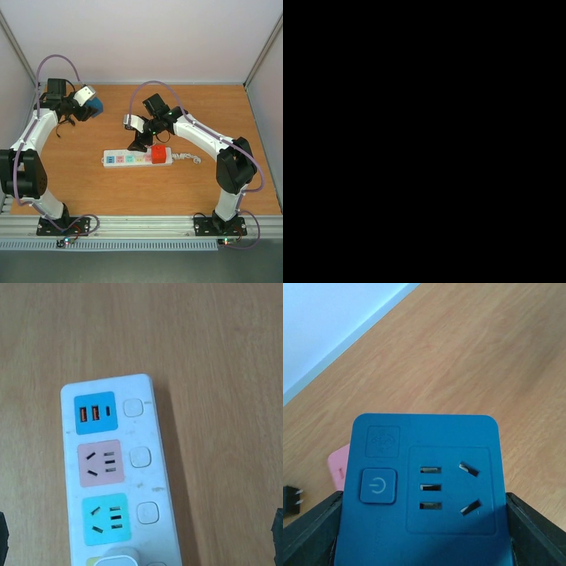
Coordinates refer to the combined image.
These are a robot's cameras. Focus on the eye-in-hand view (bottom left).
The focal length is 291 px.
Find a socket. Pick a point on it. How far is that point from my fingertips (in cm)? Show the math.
Where the fingertips would meet: pixel (138, 527), depth ~ 9.5 cm
Socket: pixel (158, 485), depth ~ 21.8 cm
Forward = object depth - fingertip depth = 21.8 - 9.5 = 12.3 cm
Right of the fingertips ~ 1.5 cm
Down from the fingertips ~ 1.2 cm
Total distance = sqrt(forward**2 + right**2 + down**2) = sqrt(12.3**2 + 1.5**2 + 1.2**2) = 12.4 cm
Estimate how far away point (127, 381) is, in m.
0.245
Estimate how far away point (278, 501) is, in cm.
24.0
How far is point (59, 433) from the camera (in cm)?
26.4
